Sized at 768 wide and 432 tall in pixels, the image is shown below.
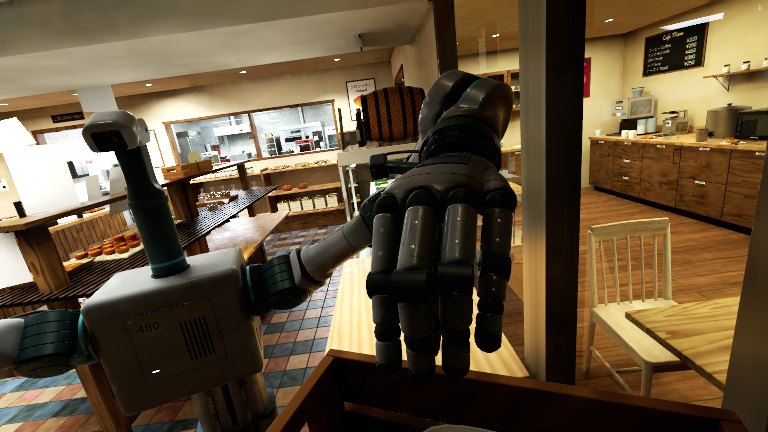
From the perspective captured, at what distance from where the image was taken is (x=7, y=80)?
2.232 metres

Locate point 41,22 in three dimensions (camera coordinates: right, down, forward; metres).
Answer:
(-1.788, -1.010, 1.744)

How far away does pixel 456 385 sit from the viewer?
0.183 meters

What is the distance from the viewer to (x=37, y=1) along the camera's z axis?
1719 mm

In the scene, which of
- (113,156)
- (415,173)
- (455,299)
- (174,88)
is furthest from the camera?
(113,156)

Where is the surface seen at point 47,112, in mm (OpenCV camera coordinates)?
(-5207, -1602, 5172)

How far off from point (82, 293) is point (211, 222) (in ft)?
3.429

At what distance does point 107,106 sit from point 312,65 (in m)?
2.635

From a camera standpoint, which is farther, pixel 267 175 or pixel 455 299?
pixel 267 175

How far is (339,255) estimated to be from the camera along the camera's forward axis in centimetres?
65.6

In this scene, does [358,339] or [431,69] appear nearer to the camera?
[358,339]

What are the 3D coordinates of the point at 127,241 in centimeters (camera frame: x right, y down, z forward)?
(-157.4, 15.7, 205.1)

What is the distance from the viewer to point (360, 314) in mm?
1461

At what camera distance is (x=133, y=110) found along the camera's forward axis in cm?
520.6

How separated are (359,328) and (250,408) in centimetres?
52.3

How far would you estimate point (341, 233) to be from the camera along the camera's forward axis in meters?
0.649

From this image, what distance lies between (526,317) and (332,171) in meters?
4.804

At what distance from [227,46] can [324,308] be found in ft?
6.988

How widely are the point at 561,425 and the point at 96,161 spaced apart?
9374 millimetres

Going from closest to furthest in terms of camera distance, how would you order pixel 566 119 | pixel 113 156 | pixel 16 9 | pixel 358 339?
1. pixel 566 119
2. pixel 358 339
3. pixel 16 9
4. pixel 113 156

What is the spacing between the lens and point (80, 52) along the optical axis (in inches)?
73.46

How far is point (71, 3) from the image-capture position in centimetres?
172.6

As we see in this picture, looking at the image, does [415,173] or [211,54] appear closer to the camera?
[415,173]
